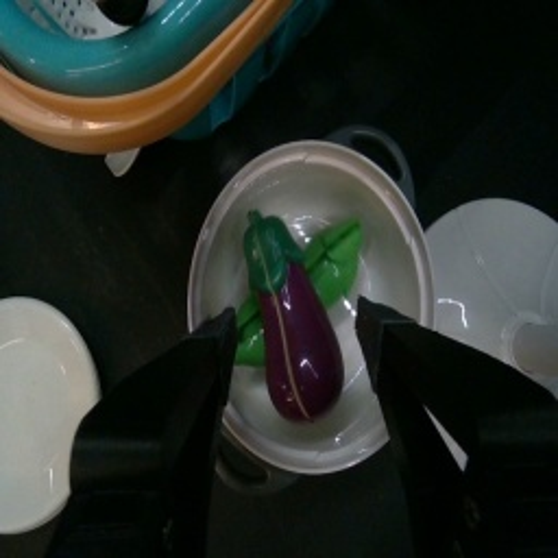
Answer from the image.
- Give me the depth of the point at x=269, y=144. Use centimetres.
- 22.8 centimetres
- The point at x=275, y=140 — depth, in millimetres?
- 228 millimetres
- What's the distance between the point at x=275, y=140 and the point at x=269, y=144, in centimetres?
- 0.5 centimetres
